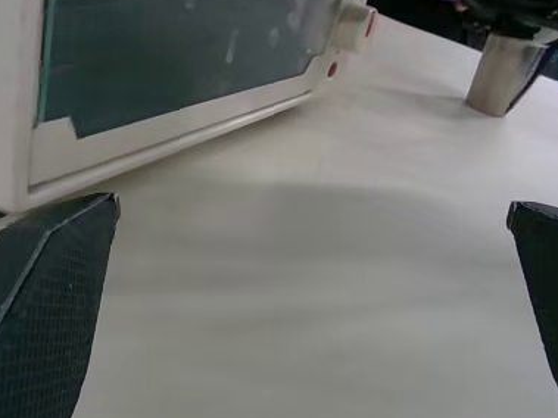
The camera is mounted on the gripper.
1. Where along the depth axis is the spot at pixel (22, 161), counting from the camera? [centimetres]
22.3 cm
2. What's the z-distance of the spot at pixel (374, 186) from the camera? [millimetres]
396 mm
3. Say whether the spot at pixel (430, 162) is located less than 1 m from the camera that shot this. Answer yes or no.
yes
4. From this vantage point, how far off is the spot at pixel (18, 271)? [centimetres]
6.9 cm
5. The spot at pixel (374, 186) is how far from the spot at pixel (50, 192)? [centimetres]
22.1 cm
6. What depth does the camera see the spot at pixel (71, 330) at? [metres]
0.079 m
